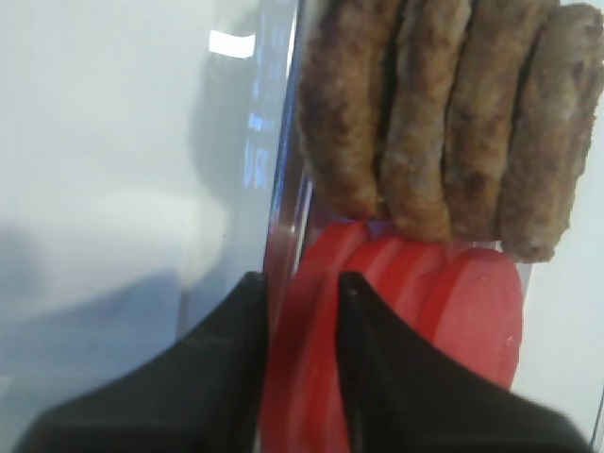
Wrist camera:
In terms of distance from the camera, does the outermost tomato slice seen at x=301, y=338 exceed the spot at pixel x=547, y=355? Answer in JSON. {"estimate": false}
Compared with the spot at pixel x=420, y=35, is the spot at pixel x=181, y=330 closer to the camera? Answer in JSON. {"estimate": false}
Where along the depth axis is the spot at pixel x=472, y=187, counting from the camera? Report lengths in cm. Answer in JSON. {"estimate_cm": 12.7}
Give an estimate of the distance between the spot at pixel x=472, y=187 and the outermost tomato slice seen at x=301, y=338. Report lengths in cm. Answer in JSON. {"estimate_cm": 6.2}
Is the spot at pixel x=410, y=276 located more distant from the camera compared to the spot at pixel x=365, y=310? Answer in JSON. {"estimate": true}
